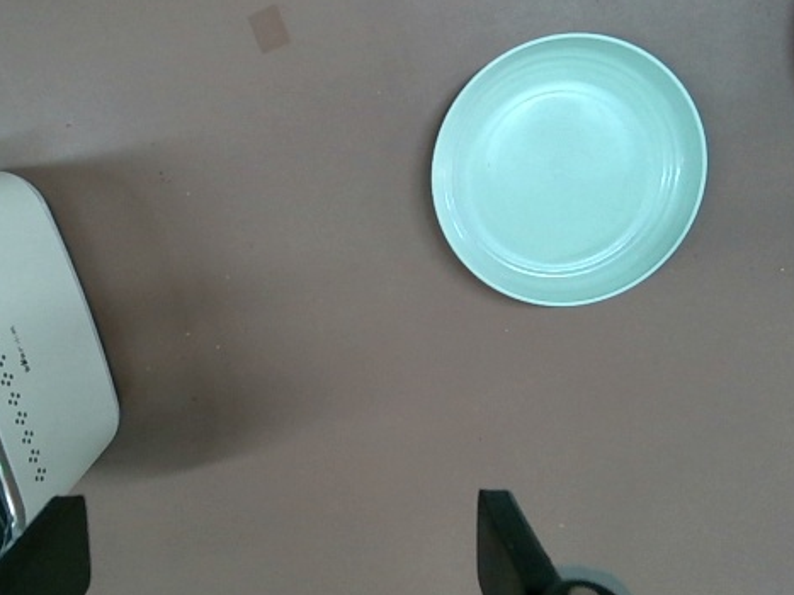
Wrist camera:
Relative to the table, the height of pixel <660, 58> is 0.000 m.
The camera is 0.519 m above the table.
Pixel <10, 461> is 0.169 m above the table.
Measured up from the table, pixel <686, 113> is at 0.017 m.
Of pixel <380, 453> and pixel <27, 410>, pixel <380, 453> is lower.
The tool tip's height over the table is 0.370 m.
